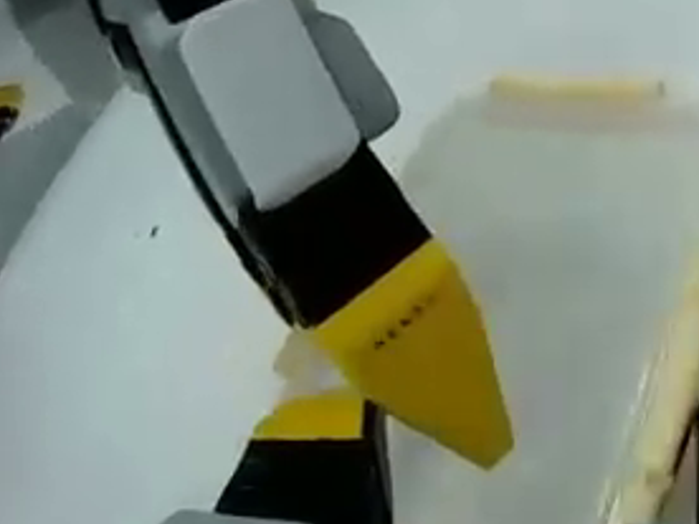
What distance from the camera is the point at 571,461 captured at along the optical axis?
16.8 centimetres

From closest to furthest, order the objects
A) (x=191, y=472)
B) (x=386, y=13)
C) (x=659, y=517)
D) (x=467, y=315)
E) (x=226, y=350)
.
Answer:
(x=467, y=315) → (x=659, y=517) → (x=191, y=472) → (x=226, y=350) → (x=386, y=13)

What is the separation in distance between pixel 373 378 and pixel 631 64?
0.231 m

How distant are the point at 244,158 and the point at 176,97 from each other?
17 millimetres

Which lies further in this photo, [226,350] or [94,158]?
[94,158]

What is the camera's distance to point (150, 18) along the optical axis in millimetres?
82

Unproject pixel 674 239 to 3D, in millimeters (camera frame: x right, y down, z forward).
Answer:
(124, -5, 180)

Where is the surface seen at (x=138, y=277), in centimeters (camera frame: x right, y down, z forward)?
(-18.9, 2.1, 45.0)

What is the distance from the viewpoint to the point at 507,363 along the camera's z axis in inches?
8.00

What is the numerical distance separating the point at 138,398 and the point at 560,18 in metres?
0.386

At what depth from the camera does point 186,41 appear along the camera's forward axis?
0.255 feet

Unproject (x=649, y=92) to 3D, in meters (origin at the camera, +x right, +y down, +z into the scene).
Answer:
(0.143, -0.081, 0.220)

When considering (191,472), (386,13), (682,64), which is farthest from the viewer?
(386,13)

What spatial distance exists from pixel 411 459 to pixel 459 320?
126 millimetres

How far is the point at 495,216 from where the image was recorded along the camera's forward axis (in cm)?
24.4

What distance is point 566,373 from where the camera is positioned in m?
0.185

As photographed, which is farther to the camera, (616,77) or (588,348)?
(616,77)

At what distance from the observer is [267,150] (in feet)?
0.273

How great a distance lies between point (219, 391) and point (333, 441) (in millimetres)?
224

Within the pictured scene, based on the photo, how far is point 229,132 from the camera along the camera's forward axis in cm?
8.2

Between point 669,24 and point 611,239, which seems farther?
point 669,24

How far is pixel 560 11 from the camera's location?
297 mm

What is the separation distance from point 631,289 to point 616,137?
3.20 inches
